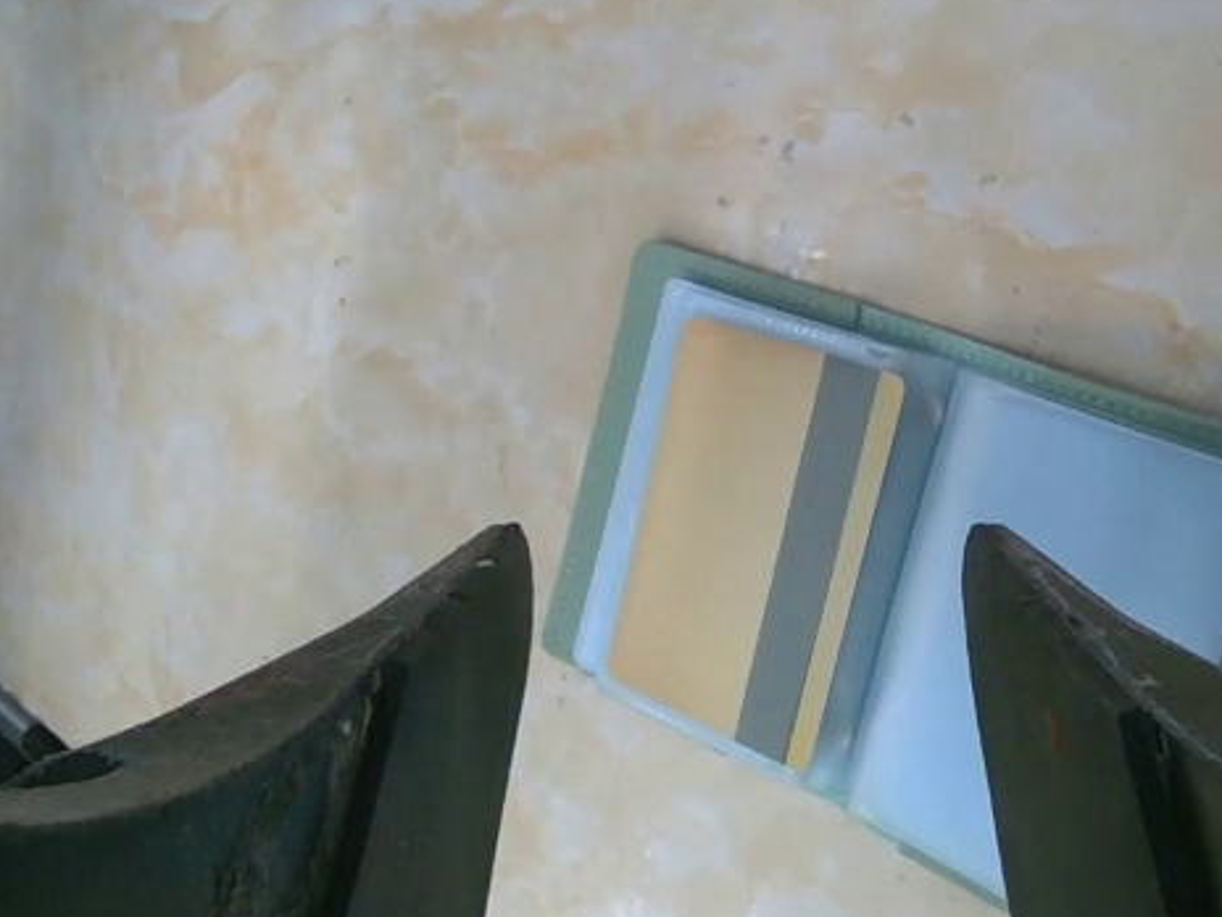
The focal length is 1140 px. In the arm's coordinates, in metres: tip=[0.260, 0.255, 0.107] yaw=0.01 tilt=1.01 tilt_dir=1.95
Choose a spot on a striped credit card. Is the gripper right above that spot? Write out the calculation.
Striped credit card: at (780, 420)
Spot straight below the gripper: (985, 508)
Offset right in the picture ≈ -0.040 m
Offset up in the picture ≈ 0.018 m
Picture right, in the arm's axes = (cos(yaw), sin(yaw)) = (cos(0.01), sin(0.01)) = (1.000, 0.010)
Picture up, in the arm's axes = (-sin(yaw), cos(yaw)) = (-0.010, 1.000)
Move = offset right × picture right + offset up × picture up = -0.040 × (1.000, 0.010) + 0.018 × (-0.010, 1.000) = (-0.040, 0.018) m
Target = tip + move = (0.260, 0.255) + (-0.040, 0.018) = (0.220, 0.273) m
Distance to move = √((-0.040)² + 0.018²) = 0.044 m
Lined up (within 0.02 m)? 0.044 ≥ 0.02, so no
